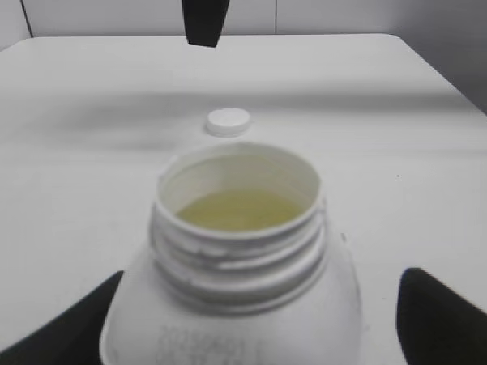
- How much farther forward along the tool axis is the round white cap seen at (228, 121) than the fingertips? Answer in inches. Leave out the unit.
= 10.4
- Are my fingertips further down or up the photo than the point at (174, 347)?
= up
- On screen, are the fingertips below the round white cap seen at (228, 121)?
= yes
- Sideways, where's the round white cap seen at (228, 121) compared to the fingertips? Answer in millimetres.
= left: 33
